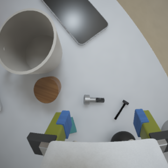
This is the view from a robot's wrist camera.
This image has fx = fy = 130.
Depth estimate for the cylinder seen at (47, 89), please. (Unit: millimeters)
178 millimeters
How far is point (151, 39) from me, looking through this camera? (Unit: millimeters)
656 millimeters
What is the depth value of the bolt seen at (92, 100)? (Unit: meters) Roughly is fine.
0.23 meters
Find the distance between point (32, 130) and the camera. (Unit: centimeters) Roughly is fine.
24 centimeters
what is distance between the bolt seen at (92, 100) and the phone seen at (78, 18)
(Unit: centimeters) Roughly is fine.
16 centimeters
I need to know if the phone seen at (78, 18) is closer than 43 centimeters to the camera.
yes
